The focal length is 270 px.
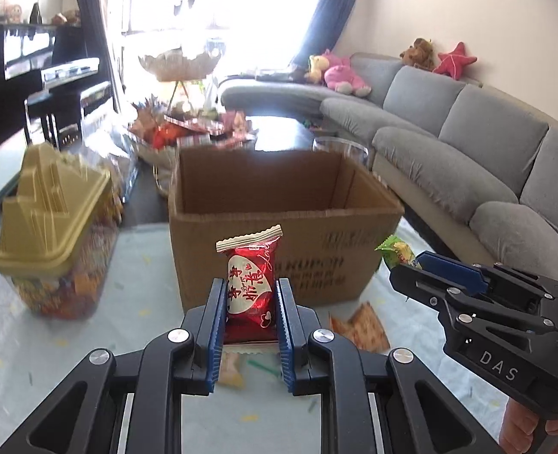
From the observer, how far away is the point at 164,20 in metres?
2.77

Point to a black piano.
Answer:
(34, 56)

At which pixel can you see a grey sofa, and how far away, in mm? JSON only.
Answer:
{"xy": [468, 133], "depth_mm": 1230}

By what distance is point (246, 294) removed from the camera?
11.2cm

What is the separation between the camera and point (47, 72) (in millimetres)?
851

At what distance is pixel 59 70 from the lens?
984 mm

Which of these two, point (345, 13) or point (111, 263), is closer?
point (111, 263)

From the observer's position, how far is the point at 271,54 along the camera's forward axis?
132.61 inches

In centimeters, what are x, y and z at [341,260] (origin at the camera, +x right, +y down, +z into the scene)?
(6.6, 3.5, 27.3)

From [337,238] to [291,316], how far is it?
0.17 meters

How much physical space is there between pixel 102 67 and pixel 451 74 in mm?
2948

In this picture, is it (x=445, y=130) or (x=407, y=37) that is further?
(x=407, y=37)

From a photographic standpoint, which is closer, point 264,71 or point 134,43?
point 264,71

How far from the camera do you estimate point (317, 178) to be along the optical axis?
0.38 meters

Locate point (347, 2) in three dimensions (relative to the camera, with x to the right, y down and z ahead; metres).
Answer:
(0.820, -2.371, 2.004)

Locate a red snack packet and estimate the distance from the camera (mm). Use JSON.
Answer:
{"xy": [251, 290], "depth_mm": 113}

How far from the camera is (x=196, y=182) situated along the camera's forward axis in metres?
0.33

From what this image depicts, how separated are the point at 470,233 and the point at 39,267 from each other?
3.786 feet

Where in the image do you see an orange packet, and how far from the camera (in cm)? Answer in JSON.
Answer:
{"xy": [367, 325], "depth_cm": 27.4}

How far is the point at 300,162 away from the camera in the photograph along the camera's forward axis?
353mm

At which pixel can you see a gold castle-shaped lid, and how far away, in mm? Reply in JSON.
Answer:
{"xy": [51, 206], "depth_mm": 211}

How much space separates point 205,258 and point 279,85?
1.90 metres
